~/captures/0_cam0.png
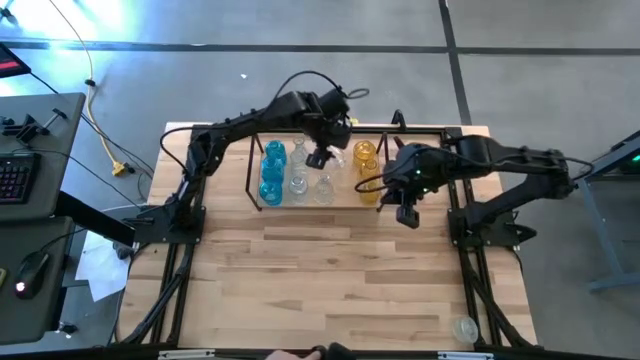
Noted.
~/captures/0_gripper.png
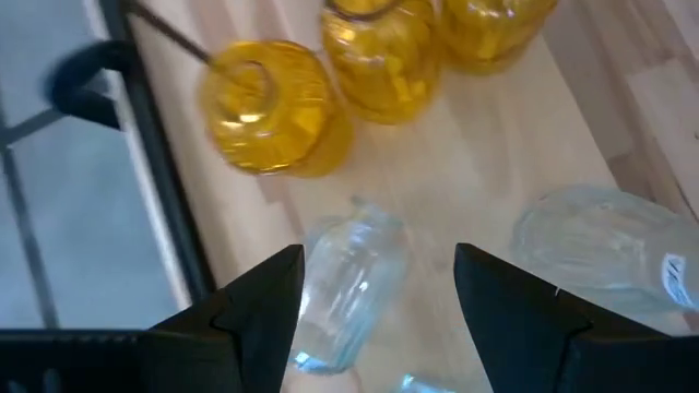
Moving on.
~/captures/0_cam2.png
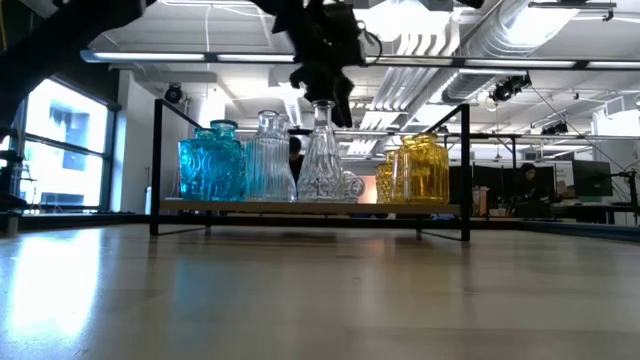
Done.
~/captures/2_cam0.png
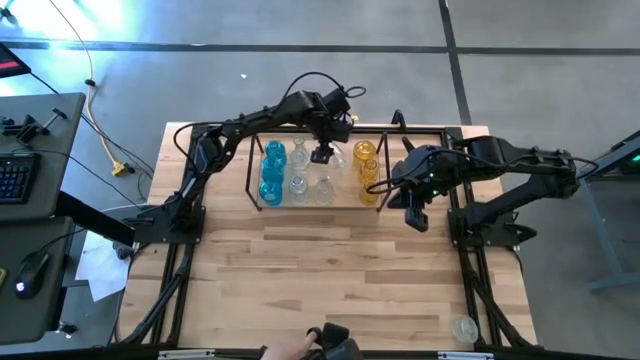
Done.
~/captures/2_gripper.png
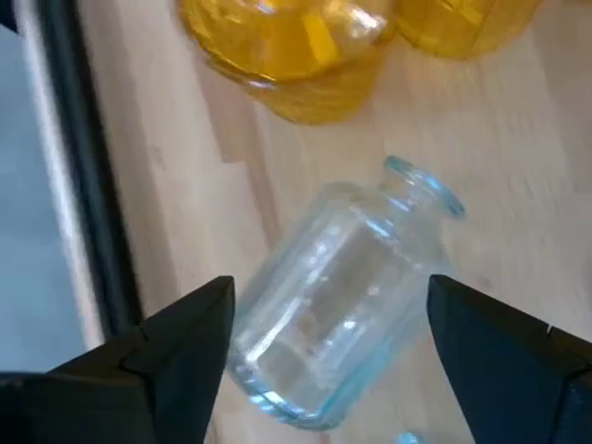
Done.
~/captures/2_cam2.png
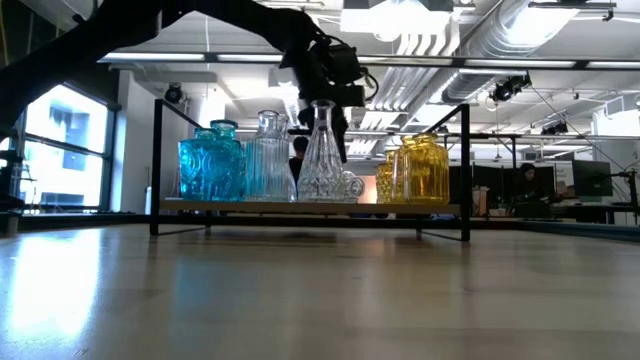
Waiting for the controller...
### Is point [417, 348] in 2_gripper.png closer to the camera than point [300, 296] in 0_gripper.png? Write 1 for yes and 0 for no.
0

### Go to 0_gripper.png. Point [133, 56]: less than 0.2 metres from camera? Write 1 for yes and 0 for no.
0

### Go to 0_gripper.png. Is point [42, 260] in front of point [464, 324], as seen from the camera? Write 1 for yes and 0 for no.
0

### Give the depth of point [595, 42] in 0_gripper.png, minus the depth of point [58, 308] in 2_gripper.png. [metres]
-0.949

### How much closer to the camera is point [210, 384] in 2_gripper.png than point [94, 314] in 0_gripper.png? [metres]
1.273

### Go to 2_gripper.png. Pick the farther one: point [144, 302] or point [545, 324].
point [144, 302]

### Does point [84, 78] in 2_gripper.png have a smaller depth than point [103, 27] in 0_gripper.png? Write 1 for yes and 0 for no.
1

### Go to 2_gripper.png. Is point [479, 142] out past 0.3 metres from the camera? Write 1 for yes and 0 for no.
0

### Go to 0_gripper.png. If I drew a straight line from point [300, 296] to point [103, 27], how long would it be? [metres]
0.377

